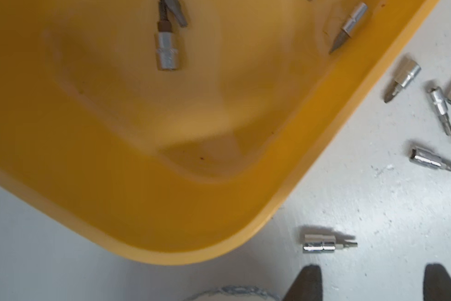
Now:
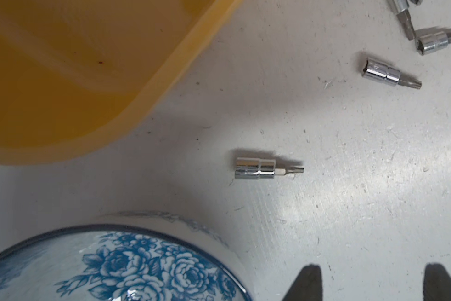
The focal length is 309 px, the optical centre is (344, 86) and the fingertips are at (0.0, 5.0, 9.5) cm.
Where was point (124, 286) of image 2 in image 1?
out of view
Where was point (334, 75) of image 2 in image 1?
[384, 164]
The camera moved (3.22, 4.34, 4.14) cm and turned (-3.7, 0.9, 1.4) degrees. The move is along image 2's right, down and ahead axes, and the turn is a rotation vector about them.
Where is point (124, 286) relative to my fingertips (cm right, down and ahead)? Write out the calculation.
Same point in image 1: out of view, so can't triangulate
Depth: about 16.2 cm
Right of the camera: about -11.6 cm
Down from the camera: about 9.8 cm
Offset = (right, down, depth) - fingertips = (-11.6, 9.8, 16.2) - (0.0, 5.0, 9.5) = (-11.6, 4.8, 6.7) cm
Between the fingers? no
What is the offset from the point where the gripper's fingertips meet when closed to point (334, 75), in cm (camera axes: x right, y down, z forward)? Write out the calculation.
Same point in image 1: (384, 164)
Lens distortion: small, but non-square pixels can throw off triangulation
Depth: about 18.6 cm
Right of the camera = (x - centre x) * depth / focal length = (334 - 344) * 18.6 / 309 = -0.6 cm
Down from the camera = (y - centre y) * depth / focal length = (75 - 86) * 18.6 / 309 = -0.7 cm
Offset = (right, down, depth) - fingertips = (-0.6, -0.7, 18.6) - (0.0, 5.0, 9.5) = (-0.6, -5.7, 9.1) cm
Between the fingers? no
